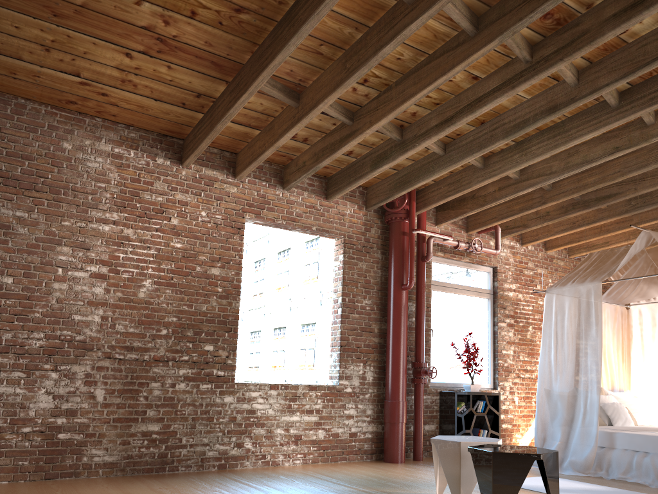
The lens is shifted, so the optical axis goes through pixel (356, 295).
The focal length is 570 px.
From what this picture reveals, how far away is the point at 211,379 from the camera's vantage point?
582 centimetres

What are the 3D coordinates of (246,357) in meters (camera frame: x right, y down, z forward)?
(-6.94, 3.88, 35.56)

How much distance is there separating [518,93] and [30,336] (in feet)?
15.8

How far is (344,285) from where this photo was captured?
6.87 meters

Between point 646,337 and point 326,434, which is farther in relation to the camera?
point 646,337

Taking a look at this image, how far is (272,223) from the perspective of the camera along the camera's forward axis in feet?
21.3

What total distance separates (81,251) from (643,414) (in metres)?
6.83

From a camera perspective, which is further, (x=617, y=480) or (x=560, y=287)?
(x=560, y=287)

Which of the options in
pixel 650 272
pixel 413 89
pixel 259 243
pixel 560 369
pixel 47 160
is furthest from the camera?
pixel 259 243

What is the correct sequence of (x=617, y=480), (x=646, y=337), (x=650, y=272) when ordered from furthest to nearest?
(x=646, y=337) → (x=650, y=272) → (x=617, y=480)

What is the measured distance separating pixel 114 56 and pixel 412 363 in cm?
460

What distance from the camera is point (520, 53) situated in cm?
430

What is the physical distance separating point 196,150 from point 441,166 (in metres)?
2.52

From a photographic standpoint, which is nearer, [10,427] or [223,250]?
[10,427]

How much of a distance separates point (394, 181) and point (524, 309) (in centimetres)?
325

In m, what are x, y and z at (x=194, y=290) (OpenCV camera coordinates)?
(-1.68, -0.06, 5.83)

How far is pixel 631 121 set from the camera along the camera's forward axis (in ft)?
18.2

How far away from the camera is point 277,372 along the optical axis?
3172 centimetres

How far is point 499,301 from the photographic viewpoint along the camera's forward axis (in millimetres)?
8372

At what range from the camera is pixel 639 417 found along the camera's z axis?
7178 mm

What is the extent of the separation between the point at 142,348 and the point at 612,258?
5.45 metres

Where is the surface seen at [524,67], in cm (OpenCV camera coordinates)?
(130, -179, 445)

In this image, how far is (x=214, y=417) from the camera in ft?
19.0
